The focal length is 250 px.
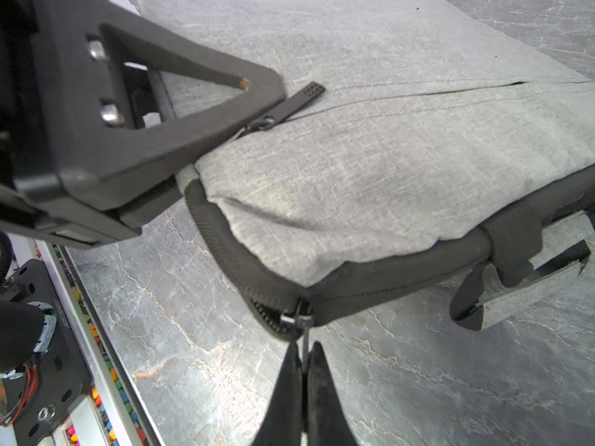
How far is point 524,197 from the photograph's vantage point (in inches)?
4.87

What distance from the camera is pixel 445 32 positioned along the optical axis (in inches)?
7.59

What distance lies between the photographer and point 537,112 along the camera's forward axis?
0.155 metres

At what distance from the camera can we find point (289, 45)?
13.4 centimetres

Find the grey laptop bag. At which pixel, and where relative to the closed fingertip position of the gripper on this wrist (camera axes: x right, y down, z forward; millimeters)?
(386,154), offset (37, -76, 11)

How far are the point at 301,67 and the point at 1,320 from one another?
1.118ft

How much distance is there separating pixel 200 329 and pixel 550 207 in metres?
0.282

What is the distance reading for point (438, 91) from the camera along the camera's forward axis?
0.143 metres

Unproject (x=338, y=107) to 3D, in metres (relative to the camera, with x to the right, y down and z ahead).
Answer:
(0.019, -0.050, 0.115)

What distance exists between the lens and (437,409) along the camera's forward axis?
189 millimetres

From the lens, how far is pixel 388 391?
0.658 feet

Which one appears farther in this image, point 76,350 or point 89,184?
point 76,350

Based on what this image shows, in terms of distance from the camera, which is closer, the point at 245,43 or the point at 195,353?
the point at 245,43

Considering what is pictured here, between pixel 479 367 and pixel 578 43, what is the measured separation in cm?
37.8

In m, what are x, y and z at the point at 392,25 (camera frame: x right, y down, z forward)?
(0.070, -0.136, 0.181)

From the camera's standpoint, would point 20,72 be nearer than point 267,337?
Yes

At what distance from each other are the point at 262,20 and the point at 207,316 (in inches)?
9.48

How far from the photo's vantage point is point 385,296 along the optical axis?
8.9cm
